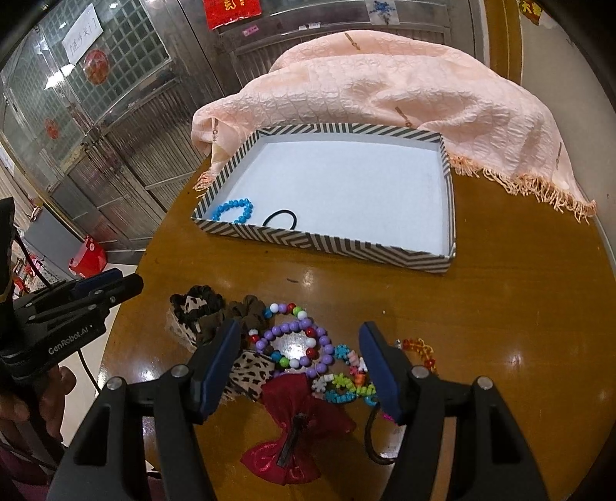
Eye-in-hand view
I want to know how far the peach fringed cloth at [385, 89] is from the camera. Report lengths in cm. Format: JSON
Answer:
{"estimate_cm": 30.9}
I want to know how far the striped tray at [316, 240] is from the camera. Report lengths in cm. Format: JSON
Answer:
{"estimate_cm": 24.1}
I want to know how far the red bow at [292, 431] is from the camera. Report lengths in cm. Format: JSON
Answer:
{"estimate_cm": 15.6}
I want to know how far the leopard scrunchie at [194, 306] is from the camera. Report lengths in cm. Format: JSON
Answer:
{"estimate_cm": 25.0}
I want to know how far the spot at [374, 357] is from the camera. Report lengths in cm. Format: JSON
Answer:
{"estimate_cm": 9.0}
I want to know how far the spot at [159, 181] is from the camera. Report lengths in cm. Format: JSON
Answer:
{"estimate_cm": 102.3}
Which is nearer in depth, the spot at [269, 351] or the spot at [206, 173]? Format: JSON
Answer:
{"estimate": "spot at [269, 351]"}
